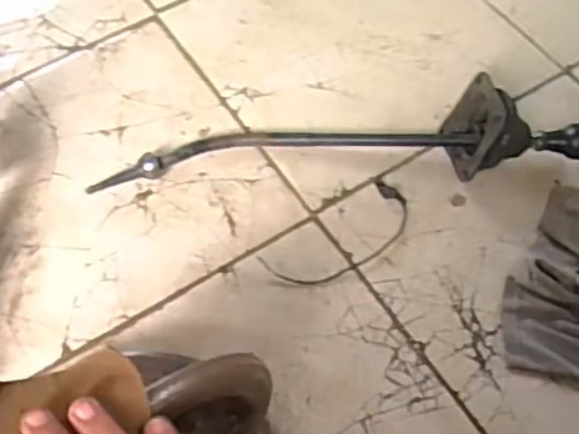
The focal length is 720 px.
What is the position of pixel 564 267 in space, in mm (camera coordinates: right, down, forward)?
(294, 54, 766)

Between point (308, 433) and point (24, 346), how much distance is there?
1.027 feet

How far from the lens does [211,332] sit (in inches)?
29.86

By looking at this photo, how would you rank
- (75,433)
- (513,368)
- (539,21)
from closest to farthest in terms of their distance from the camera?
1. (75,433)
2. (513,368)
3. (539,21)

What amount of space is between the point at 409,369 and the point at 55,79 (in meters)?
0.579

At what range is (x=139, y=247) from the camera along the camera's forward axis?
82.1cm

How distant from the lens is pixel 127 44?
3.137 feet

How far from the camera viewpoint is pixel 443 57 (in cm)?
91.4

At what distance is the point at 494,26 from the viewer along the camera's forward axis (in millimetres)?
942

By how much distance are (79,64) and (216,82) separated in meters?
0.186

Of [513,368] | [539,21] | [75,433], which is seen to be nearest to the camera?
[75,433]

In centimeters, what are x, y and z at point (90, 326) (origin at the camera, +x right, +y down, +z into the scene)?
(-21.3, 11.7, 77.9)

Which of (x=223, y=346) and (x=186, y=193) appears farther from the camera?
(x=186, y=193)

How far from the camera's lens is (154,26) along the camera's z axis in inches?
38.06

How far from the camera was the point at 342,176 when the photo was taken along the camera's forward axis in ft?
2.782

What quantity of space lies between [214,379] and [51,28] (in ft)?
2.252

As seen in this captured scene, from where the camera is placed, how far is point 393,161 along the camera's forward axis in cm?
85.6

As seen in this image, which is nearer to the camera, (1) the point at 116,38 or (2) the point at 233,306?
(2) the point at 233,306

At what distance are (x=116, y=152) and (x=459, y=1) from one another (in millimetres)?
491

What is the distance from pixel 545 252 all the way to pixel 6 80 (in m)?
0.704

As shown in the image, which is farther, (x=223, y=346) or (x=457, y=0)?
(x=457, y=0)

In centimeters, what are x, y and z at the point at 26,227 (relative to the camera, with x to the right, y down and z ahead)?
(-30.3, 1.2, 83.9)

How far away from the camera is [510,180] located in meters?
0.835
